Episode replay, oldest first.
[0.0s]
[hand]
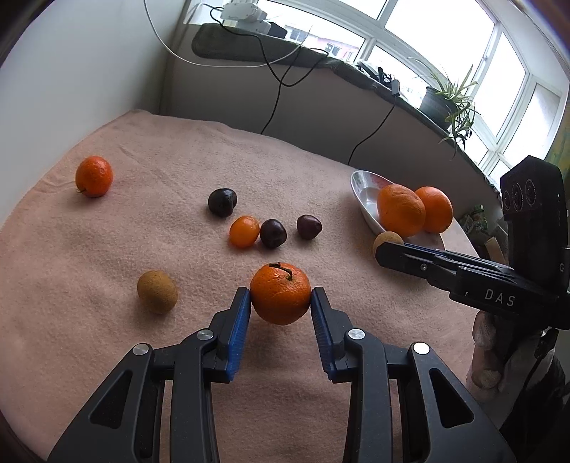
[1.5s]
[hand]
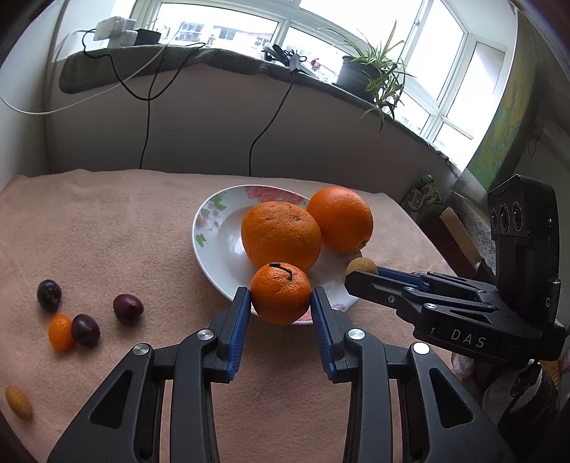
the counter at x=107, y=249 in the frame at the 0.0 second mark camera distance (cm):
12.5
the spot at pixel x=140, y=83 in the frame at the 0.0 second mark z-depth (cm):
26.5
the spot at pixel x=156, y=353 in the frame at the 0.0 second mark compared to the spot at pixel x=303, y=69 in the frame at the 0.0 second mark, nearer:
spot at pixel x=156, y=353 in the frame at the 0.0 second mark
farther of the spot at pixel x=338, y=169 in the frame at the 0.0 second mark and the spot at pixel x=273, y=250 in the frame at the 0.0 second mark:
spot at pixel x=338, y=169 in the frame at the 0.0 second mark
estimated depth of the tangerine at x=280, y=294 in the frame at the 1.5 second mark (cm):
11.0
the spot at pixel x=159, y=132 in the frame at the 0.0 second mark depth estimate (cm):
25.5
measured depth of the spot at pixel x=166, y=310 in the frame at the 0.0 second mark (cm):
11.1
